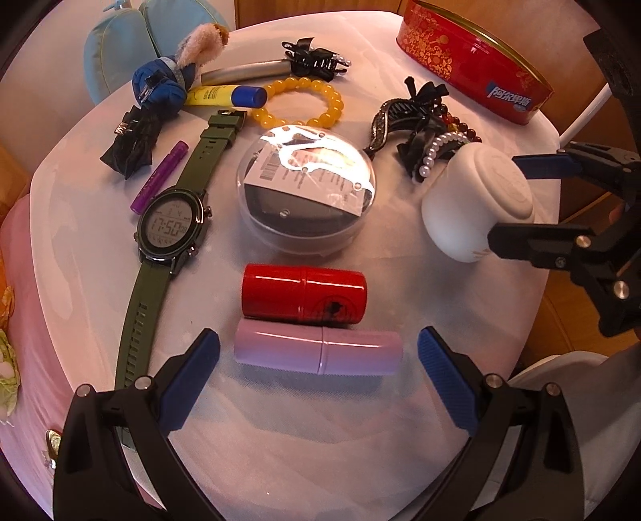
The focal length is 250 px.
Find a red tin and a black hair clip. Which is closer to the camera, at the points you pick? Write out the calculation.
Red tin: pixel (290, 293), depth ~ 10.3 cm
Black hair clip: pixel (312, 62), depth ~ 16.8 cm
Comparison: 10.3 < 16.8
Closer to the camera: red tin
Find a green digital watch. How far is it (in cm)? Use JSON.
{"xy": [172, 227], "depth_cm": 11.8}
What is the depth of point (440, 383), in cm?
8.1
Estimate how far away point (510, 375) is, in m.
0.121
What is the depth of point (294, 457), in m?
0.098
